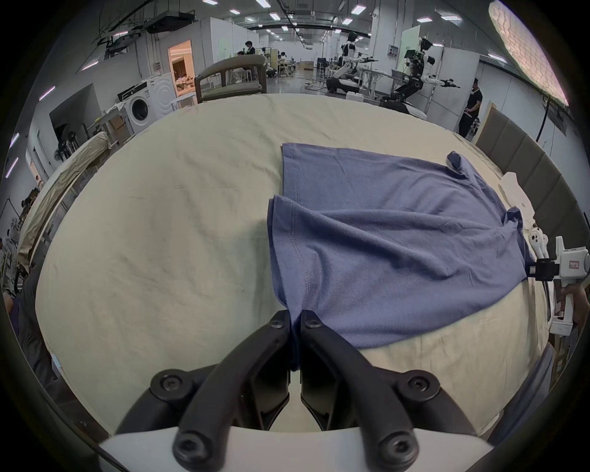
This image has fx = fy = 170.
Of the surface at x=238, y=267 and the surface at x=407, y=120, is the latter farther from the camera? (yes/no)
yes
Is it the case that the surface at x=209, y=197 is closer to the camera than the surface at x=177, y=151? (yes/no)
yes
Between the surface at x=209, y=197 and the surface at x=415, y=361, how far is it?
0.326 m
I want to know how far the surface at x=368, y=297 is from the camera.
0.152 m
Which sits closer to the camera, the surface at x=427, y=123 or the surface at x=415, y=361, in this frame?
the surface at x=415, y=361
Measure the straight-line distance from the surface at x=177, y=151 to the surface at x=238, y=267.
0.357 m
